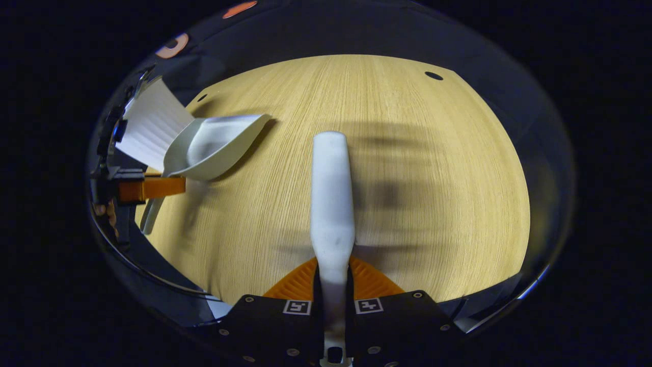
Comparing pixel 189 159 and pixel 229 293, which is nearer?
pixel 229 293

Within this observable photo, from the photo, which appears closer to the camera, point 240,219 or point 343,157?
point 343,157

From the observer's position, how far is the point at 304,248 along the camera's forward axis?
6.14 inches

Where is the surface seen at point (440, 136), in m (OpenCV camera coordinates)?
(0.164, -0.083, 0.181)

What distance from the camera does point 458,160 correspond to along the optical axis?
0.540ft

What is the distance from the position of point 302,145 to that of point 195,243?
22.7 cm

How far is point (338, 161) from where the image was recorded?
12.4 cm

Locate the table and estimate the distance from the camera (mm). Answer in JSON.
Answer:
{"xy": [407, 152], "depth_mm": 178}

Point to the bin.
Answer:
[151,125]

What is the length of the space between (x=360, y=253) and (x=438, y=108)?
0.284 metres

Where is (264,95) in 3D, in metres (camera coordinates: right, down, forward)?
(-0.128, -0.213, 0.265)

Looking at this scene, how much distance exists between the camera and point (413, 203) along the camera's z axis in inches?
6.10

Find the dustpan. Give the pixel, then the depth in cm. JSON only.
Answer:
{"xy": [214, 145], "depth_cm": 22.1}

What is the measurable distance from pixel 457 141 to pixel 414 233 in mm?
170

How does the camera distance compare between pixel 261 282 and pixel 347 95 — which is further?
pixel 347 95

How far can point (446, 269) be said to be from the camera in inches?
4.70

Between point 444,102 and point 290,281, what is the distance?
37.2 centimetres

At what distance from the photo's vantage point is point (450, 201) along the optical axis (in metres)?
0.149

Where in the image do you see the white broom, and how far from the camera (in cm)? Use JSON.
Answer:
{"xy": [332, 204], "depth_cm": 10.8}

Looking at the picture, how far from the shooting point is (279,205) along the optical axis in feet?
0.577

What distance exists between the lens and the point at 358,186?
171 mm
